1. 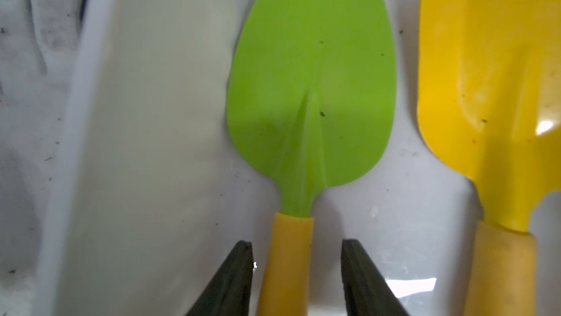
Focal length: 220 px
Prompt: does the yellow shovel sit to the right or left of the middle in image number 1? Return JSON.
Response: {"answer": "right"}

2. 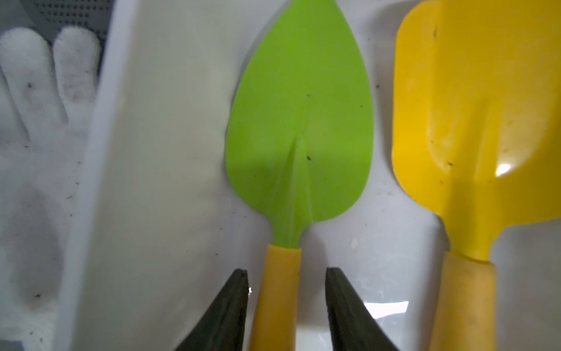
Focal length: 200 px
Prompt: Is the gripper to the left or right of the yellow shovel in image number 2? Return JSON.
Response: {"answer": "left"}

